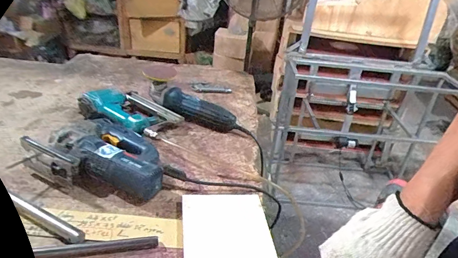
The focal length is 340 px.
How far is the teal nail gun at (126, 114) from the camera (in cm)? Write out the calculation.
Endpoints: (81, 94), (178, 123)
Physical size ≈ 25.5 cm
Size in the image = √((178 - 81)² + (123 - 94)²) = 101 px
Depth = focal length × physical size / size in the image = 340 × 25.5 / 101 = 85.8 cm
